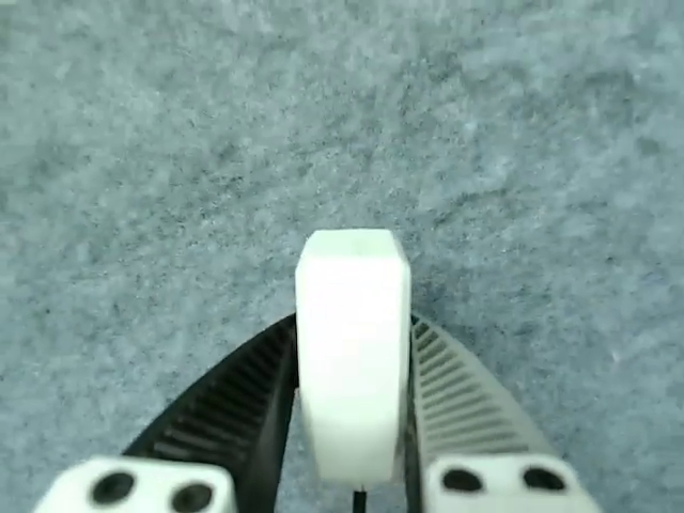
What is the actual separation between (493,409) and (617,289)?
0.077 metres

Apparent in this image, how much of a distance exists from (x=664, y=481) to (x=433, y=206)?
5.04 inches

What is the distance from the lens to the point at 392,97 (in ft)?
0.426

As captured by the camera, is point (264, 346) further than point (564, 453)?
No

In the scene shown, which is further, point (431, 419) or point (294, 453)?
point (294, 453)

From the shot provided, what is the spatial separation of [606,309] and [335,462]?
9.4cm

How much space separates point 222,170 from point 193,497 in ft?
0.295

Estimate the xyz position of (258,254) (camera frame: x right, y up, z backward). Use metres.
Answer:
(-0.025, 0.001, -0.146)

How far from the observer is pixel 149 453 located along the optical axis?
0.263 feet

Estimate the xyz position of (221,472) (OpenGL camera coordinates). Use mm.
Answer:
(-19, -33, -75)

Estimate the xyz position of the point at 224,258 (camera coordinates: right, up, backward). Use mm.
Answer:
(-35, 0, -147)

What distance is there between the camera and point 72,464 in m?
0.174

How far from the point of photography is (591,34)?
12.3cm

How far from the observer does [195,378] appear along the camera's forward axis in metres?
0.161

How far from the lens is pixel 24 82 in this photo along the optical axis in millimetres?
133

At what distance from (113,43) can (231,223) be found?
0.185ft

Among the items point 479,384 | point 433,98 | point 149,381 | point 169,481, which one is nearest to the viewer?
point 169,481

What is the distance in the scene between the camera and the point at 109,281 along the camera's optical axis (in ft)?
0.494

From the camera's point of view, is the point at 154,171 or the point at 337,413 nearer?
the point at 337,413

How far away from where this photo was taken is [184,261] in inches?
5.81

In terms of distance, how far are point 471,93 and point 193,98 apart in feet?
0.246

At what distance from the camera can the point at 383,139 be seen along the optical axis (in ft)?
0.437

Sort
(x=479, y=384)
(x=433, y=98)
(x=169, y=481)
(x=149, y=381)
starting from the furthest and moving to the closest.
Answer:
1. (x=149, y=381)
2. (x=433, y=98)
3. (x=479, y=384)
4. (x=169, y=481)
